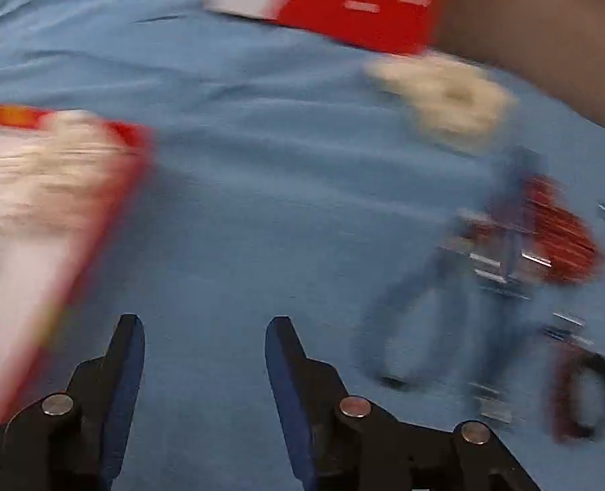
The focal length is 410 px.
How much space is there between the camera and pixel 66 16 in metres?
0.381

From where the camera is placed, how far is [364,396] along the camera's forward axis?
0.688 ft

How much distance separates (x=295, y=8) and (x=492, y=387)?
383 millimetres

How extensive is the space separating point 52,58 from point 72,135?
0.197m

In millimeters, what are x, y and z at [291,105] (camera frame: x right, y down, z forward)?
(-6, -113, 321)

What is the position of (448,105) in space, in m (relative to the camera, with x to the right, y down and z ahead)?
(0.126, -0.111, 0.314)

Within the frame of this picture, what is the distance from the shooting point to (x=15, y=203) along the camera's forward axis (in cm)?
19.3

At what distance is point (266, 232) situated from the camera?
25.2 cm

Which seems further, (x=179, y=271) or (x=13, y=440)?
(x=179, y=271)

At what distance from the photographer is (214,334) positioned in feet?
0.706

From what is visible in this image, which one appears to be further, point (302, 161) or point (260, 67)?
point (260, 67)

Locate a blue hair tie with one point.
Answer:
(418, 327)

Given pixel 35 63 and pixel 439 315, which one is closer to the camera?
pixel 439 315

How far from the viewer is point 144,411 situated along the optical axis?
0.187 metres

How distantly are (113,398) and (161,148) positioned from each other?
0.771 feet

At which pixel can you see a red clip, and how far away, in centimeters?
[557, 237], 25.2 centimeters

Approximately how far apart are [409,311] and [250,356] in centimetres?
9.7

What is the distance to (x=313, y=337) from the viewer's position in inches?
8.77

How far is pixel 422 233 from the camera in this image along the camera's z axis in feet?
0.880
